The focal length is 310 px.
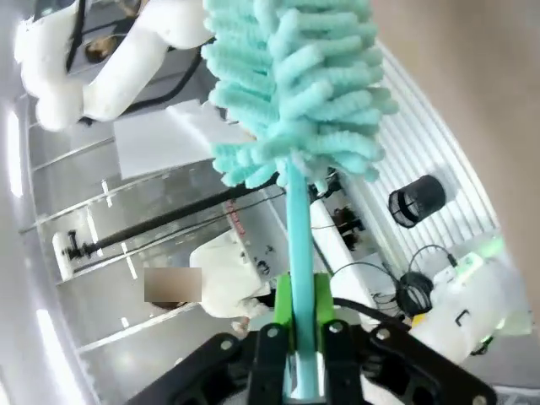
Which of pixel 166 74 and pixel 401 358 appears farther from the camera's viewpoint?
pixel 166 74

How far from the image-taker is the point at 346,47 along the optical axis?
10.5 cm

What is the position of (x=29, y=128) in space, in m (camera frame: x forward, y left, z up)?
(2.592, 2.557, 0.898)

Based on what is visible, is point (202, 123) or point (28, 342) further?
point (28, 342)

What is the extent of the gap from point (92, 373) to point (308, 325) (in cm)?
268.7

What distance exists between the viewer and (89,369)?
2.003m

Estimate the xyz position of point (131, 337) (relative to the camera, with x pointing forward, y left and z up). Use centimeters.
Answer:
(217.8, 106.3, -102.2)

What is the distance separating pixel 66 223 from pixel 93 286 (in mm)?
664

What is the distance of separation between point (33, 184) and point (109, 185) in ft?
2.776

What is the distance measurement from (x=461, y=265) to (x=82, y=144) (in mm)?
3250

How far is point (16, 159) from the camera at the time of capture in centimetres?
219.8

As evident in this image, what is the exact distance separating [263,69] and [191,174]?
106.96 inches

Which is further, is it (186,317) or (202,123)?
(186,317)

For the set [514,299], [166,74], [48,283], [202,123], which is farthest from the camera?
[166,74]

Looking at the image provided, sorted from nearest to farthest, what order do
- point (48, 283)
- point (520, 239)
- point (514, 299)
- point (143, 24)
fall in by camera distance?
point (520, 239) < point (514, 299) < point (143, 24) < point (48, 283)

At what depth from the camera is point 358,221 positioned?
83.2cm

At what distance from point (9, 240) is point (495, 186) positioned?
8.761 ft

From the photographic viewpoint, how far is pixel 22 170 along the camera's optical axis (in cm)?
226.3

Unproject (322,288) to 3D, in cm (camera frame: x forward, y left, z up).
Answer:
(13.2, -2.7, -3.5)

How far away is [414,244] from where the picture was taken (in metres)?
0.653

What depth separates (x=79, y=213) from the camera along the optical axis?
8.091 feet

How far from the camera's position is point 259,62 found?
115 millimetres

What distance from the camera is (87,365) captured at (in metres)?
2.006
